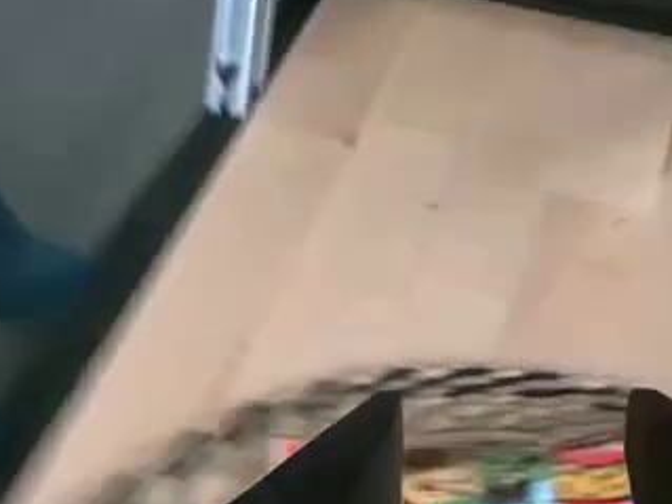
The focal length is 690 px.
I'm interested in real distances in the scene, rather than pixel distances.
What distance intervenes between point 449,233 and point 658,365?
9.8 cm

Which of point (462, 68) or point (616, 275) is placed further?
point (462, 68)

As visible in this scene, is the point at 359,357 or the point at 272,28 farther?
the point at 272,28

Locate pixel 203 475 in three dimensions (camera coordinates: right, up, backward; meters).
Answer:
(-0.044, -0.077, -0.239)

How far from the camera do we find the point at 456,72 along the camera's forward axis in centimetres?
32.8

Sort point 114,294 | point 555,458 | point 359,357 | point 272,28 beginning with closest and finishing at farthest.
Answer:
point 555,458 < point 359,357 < point 114,294 < point 272,28

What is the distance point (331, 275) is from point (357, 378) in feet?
0.16

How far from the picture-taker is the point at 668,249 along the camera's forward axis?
258mm

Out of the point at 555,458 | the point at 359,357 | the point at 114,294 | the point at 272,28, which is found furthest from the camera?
the point at 272,28

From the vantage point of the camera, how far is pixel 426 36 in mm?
344

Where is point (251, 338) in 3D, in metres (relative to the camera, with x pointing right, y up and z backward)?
(-0.031, -0.033, -0.268)

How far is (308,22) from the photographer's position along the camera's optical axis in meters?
0.36

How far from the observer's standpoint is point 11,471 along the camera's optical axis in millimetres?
256

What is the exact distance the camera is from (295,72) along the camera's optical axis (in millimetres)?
345

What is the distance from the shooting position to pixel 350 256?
28.2 centimetres

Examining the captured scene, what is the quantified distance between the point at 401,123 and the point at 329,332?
109 mm

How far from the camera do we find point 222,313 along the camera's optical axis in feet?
0.91

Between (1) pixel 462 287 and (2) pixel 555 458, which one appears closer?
(2) pixel 555 458

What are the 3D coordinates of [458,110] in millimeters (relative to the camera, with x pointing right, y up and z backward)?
(57, 65, -315)

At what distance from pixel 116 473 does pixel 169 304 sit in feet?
0.22

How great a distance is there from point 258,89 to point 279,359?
0.14 m

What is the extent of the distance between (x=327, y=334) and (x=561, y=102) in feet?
0.50

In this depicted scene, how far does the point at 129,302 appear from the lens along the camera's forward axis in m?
0.29
